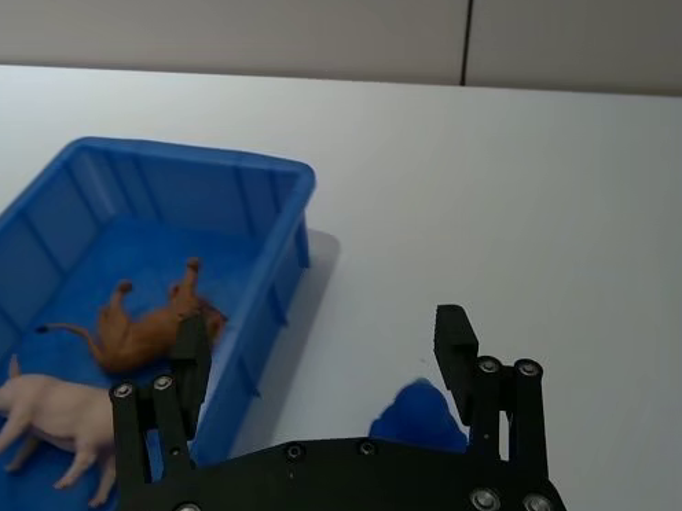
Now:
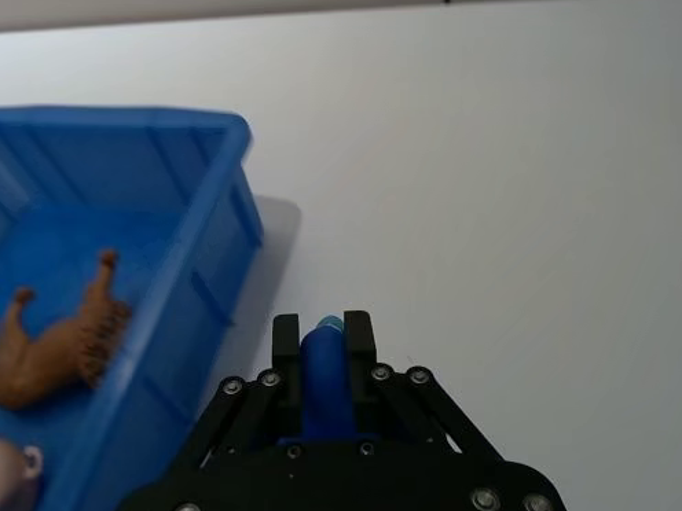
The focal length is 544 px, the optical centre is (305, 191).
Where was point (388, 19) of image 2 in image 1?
[415, 94]
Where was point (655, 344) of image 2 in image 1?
[608, 366]
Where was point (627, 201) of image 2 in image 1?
[597, 259]
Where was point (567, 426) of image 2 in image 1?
hidden
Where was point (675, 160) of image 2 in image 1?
[636, 231]
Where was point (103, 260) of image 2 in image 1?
[190, 265]
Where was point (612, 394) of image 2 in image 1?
[573, 400]
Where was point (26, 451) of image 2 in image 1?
hidden
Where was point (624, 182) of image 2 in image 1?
[596, 244]
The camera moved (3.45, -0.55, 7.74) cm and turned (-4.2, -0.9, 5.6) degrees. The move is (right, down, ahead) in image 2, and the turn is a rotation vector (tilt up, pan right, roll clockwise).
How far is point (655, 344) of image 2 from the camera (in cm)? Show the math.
Match in image 1: (608, 366)
Lens distortion: small
Without the rotation = (608, 366) rotated by (4.2, 0.9, -5.6) degrees = (627, 294)
Parallax in y = 294 - 344 = -50 px
Pixels from centre = 294 - 191 = 103 px
Depth = (focal length * move down - pixels from centre * move ahead) / parallax = (544 * (-0.55) - 103 * 7.74) / (-50) = (-299.2 - 797.22) / (-50) = -1096.42 / (-50) = 21.9 cm
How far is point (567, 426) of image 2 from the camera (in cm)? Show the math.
Match in image 1: hidden, so can't triangulate
Estimated depth: about 20.6 cm
